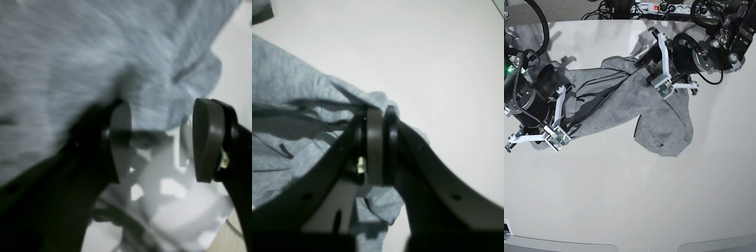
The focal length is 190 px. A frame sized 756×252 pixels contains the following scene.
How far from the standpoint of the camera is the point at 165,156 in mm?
175

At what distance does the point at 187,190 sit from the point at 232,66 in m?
0.137

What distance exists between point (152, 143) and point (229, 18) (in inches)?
6.17

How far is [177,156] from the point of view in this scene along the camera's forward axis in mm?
175

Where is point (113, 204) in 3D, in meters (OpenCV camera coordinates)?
(-0.010, 0.071, 0.179)

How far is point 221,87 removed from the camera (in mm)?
183

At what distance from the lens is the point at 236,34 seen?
0.610 feet

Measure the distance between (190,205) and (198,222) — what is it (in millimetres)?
19

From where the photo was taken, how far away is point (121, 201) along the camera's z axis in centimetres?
17.8

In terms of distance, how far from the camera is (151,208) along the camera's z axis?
175 millimetres

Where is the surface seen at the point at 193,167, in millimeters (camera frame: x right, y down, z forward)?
(65, 40, 174)

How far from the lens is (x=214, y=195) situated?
172mm

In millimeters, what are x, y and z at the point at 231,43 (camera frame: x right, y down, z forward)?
(112, -89, 185)

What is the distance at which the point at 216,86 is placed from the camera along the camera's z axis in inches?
7.12

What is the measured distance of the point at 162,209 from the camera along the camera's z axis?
6.85 inches

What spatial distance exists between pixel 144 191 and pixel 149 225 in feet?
0.107

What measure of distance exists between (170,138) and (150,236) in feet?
0.307
